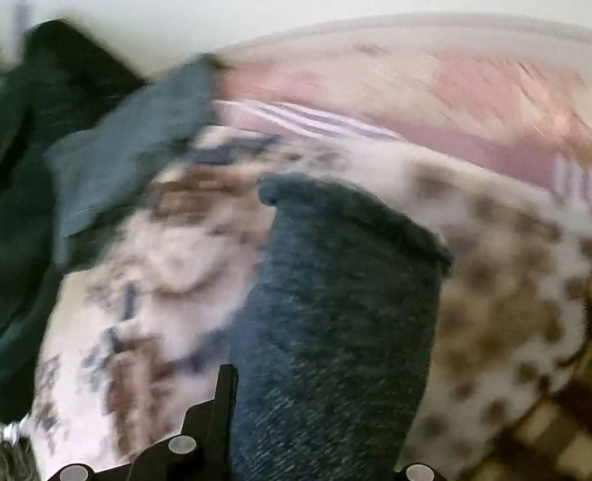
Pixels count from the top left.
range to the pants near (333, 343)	2.6 inches
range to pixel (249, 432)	2.4 inches
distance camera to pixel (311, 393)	2.4 inches
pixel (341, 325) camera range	2.7 inches
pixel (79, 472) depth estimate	2.0 inches
